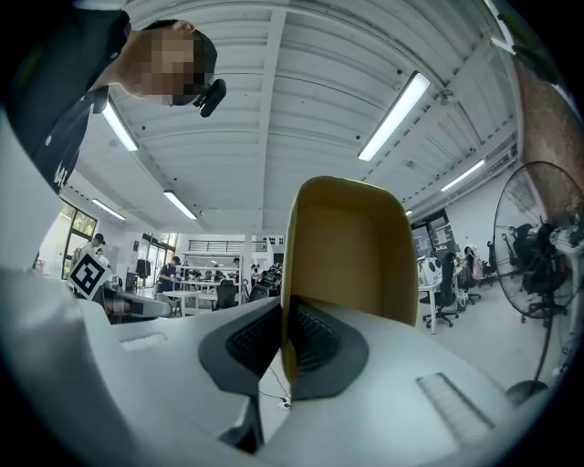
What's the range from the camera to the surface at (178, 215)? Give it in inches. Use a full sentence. The depth of the surface at (178, 215) is 134.6 in.
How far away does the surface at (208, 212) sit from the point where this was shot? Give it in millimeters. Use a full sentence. The surface at (208, 212) has a depth from the camera of 3403 mm.
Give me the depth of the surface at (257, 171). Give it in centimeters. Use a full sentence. The surface at (257, 171) has a depth from the camera of 199.1 cm.
